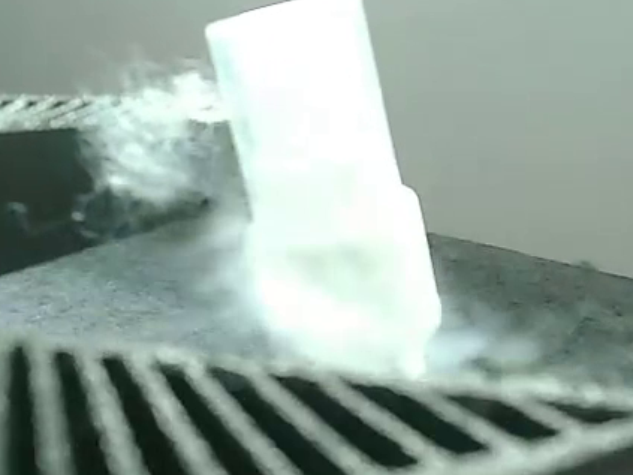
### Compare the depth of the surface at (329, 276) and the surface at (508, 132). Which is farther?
The farther one is the surface at (508, 132).

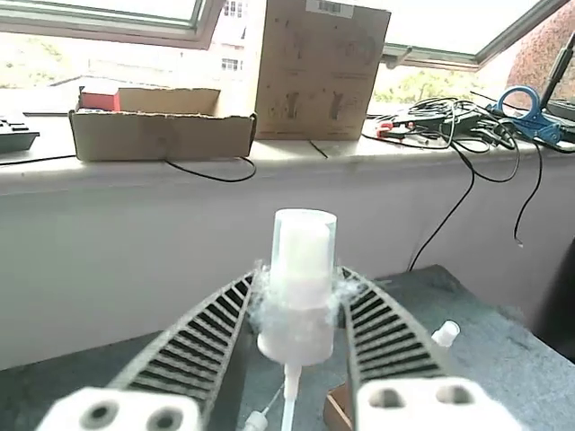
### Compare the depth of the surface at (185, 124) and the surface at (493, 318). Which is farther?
The farther one is the surface at (493, 318).

